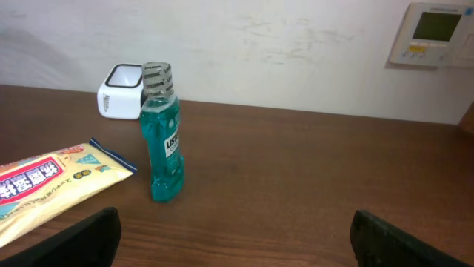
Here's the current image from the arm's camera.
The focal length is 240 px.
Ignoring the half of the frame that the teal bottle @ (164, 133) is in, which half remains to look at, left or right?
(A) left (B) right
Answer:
B
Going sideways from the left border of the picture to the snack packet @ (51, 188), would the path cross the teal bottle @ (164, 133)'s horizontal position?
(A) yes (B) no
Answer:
B
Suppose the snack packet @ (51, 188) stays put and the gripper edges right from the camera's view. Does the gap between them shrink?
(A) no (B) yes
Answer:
A
